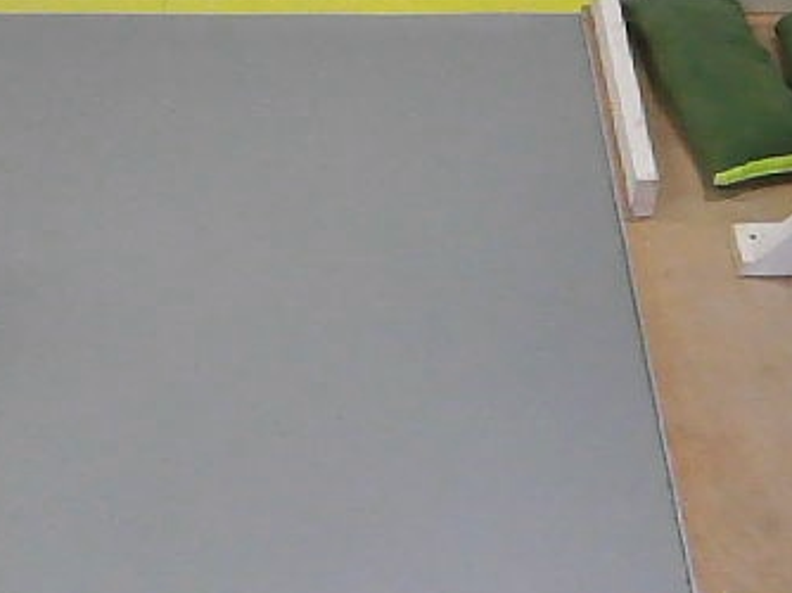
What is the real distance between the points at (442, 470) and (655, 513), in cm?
27.5
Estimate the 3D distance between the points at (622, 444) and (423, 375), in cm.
28.6
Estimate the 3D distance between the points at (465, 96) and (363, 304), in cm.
50.7
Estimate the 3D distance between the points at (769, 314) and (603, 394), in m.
0.280
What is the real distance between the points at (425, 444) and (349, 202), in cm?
47.6
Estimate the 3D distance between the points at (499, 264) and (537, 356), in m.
0.187
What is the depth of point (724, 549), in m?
1.419
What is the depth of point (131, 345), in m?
1.658
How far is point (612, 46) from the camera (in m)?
1.955
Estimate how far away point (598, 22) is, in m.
2.021
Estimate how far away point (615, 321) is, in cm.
166.8
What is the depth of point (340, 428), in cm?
156.1
